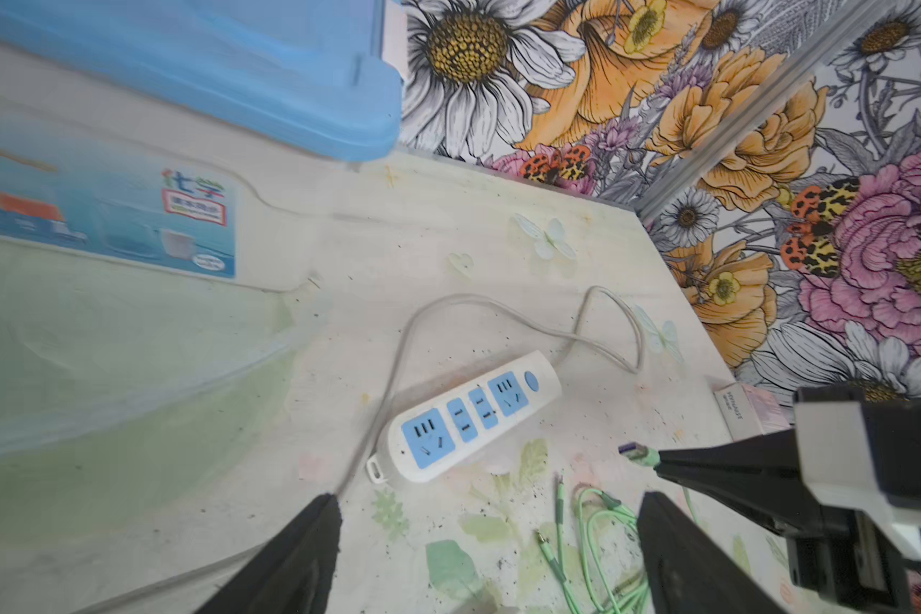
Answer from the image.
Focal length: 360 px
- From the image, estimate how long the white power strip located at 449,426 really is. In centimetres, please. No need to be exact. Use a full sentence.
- End to end, the white power strip located at 449,426 spans about 20 centimetres.
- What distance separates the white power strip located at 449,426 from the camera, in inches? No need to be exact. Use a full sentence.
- Looking through the camera, the white power strip located at 449,426 is about 11 inches away.
